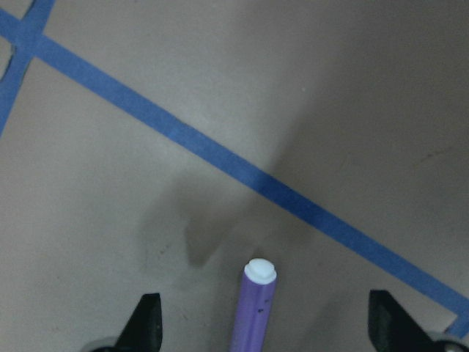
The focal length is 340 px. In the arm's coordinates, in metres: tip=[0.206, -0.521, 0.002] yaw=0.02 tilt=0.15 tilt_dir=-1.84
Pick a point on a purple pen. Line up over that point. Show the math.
Purple pen: at (259, 275)
Where the gripper would land: (262, 299)
Gap right in the picture ≈ -0.001 m
Gap up in the picture ≈ 0.013 m
Picture right, in the arm's axes = (cos(yaw), sin(yaw)) = (cos(0.02), sin(0.02)) = (1.000, 0.020)
Picture up, in the arm's axes = (-sin(yaw), cos(yaw)) = (-0.020, 1.000)
Move = gap right × picture right + gap up × picture up = -0.001 × (1.000, 0.020) + 0.013 × (-0.020, 1.000) = (-0.001, 0.013) m
New position = tip + move = (0.206, -0.521) + (-0.001, 0.013) = (0.205, -0.508) m
Distance to move = √((-0.001)² + 0.013²) = 0.013 m
Lined up to begin with (within 0.02 m)? 0.013 < 0.02, so yes
